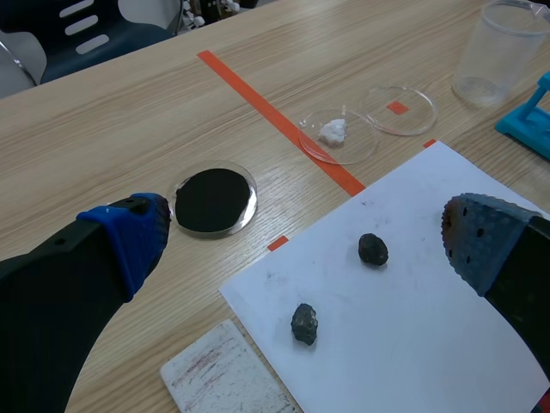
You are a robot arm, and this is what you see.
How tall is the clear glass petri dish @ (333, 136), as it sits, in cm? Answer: 1.5 centimetres
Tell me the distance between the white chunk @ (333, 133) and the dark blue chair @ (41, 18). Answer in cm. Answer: 105.0 centimetres
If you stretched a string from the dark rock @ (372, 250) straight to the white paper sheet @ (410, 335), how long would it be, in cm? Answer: 7.3 centimetres
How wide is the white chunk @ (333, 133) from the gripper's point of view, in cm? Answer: 3.0 centimetres
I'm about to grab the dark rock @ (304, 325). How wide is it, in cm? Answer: 1.9 centimetres
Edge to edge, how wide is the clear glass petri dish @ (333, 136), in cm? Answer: 9.4 centimetres
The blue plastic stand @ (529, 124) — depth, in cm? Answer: 38.0 centimetres
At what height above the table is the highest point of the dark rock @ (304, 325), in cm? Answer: 1.9 centimetres
